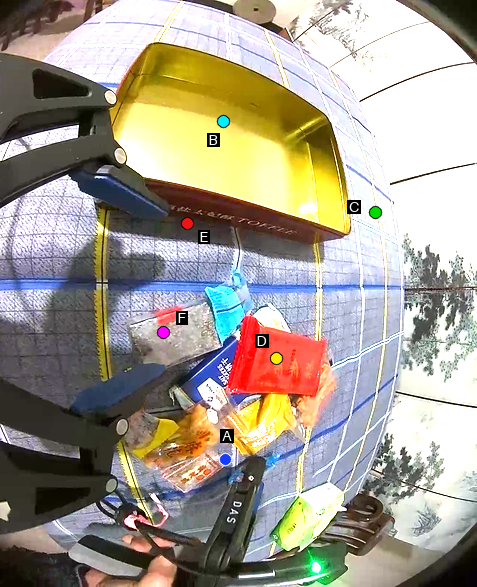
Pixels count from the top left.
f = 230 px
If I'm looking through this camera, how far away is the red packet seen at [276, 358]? 17.8 centimeters
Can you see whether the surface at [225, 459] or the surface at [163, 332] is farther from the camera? the surface at [225, 459]
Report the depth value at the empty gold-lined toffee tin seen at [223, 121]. 18.9 centimeters
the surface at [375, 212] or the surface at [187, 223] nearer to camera the surface at [187, 223]
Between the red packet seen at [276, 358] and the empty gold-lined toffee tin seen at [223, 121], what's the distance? 23.9 centimeters
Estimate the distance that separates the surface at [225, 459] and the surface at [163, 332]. 15.8 centimeters
